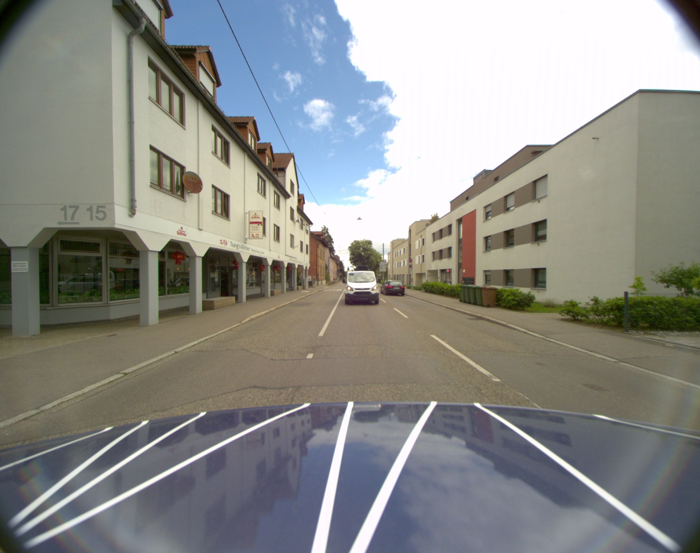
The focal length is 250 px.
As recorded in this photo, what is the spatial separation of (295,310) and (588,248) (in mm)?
15354

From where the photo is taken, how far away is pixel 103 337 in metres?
7.13

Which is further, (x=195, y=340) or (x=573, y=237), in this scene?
(x=573, y=237)

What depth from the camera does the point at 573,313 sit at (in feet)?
27.4

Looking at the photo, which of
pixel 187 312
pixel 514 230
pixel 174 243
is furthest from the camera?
pixel 514 230

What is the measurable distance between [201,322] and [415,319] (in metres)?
8.24

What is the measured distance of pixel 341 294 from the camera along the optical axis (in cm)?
2412

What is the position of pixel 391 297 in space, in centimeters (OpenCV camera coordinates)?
(331, 152, 1998)

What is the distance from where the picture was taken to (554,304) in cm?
1457

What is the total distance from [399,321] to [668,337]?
7.20 m

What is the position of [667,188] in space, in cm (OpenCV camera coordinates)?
(1336, -383, 1038)

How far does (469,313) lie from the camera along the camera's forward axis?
442 inches

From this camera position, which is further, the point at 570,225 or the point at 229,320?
the point at 570,225

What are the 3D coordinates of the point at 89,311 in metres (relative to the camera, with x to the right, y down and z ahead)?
(-9.20, 1.12, 8.64)

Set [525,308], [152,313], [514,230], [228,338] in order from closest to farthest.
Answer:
[228,338] → [152,313] → [525,308] → [514,230]

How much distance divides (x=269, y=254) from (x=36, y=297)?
486 inches

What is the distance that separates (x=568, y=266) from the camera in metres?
13.7

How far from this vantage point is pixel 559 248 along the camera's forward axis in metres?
14.2

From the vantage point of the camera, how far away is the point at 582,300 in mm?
12827

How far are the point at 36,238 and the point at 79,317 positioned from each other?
3138mm

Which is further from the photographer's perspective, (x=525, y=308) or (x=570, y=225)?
(x=570, y=225)

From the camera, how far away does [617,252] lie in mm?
11135

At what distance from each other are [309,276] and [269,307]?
26.0 meters
